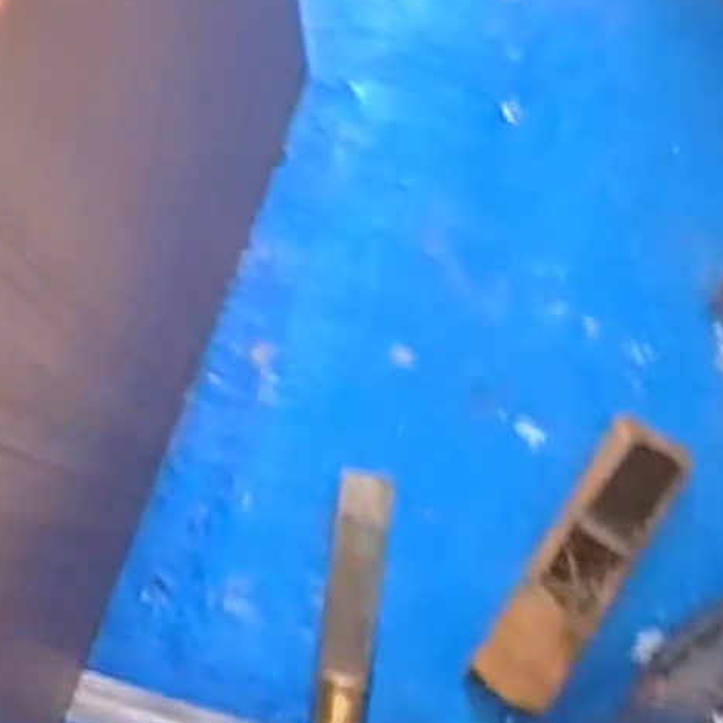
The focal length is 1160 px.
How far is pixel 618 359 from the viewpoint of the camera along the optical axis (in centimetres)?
79.7

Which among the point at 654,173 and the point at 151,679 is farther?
the point at 654,173

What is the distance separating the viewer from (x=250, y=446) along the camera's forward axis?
778 mm

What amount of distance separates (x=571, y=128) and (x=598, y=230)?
0.08 meters

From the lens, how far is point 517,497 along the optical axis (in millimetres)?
773

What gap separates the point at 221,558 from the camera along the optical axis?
76.2 cm

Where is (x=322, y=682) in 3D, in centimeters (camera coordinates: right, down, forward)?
(-2.4, 19.4, 74.0)

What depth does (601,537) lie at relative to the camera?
727mm

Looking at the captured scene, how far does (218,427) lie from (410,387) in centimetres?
13.2

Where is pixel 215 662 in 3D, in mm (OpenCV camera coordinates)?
(-91, 183, 741)

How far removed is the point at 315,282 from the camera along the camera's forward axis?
795 mm

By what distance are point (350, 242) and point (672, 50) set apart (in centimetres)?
27.8

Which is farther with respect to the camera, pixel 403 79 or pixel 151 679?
pixel 403 79

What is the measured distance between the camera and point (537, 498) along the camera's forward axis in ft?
2.54

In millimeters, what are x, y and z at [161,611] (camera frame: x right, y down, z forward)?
(-128, 157, 758)

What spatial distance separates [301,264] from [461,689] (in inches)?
11.48

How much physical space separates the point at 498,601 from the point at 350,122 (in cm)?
33.9

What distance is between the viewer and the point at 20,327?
1.560 ft

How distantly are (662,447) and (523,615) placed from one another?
5.25 inches

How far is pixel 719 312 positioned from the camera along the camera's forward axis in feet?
2.62
